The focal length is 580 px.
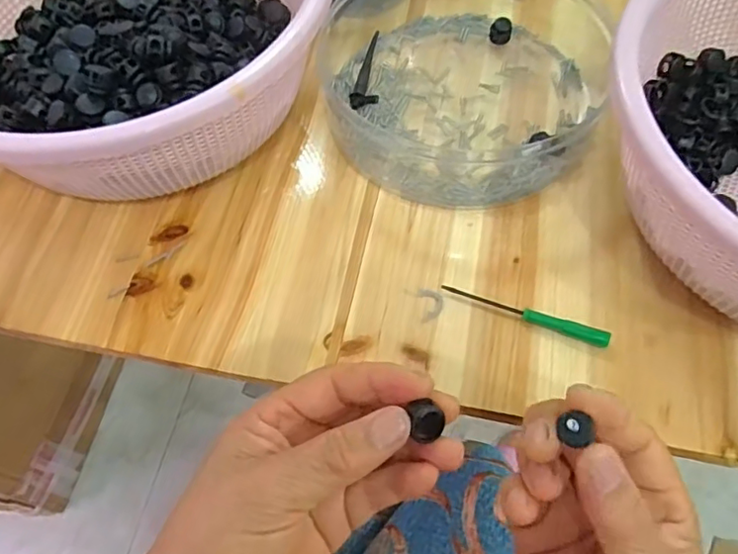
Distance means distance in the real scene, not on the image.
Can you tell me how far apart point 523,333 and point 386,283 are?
0.09 meters

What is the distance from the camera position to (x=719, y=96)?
0.39m

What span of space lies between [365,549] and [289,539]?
1.104 feet

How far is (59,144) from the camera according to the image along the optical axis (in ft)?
0.96

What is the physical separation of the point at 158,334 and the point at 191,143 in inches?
4.54

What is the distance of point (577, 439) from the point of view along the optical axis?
8.68 inches

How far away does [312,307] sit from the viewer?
35.5 cm

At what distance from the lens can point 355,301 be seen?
0.36 metres

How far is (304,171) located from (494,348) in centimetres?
17.9

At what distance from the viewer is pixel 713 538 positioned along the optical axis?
1.01 metres

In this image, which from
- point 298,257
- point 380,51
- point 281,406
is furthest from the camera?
point 380,51

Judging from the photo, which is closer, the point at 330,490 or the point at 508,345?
the point at 330,490

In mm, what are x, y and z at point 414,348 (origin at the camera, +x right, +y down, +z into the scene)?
(26, 42, 339)

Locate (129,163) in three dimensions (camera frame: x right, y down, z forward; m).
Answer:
(-0.137, -0.065, 0.332)

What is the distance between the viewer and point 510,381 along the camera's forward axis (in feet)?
1.07

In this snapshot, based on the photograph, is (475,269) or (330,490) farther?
(475,269)

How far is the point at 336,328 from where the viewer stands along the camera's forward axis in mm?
348

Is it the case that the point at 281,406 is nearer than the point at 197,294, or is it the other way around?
the point at 281,406

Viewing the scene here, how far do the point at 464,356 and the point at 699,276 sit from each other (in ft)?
0.43

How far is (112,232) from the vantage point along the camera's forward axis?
0.39 metres

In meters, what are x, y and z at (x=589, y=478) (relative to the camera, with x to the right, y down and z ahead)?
(0.081, 0.074, 0.214)

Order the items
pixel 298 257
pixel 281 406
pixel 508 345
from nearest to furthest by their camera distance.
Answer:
1. pixel 281 406
2. pixel 508 345
3. pixel 298 257

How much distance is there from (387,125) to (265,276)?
5.63 inches
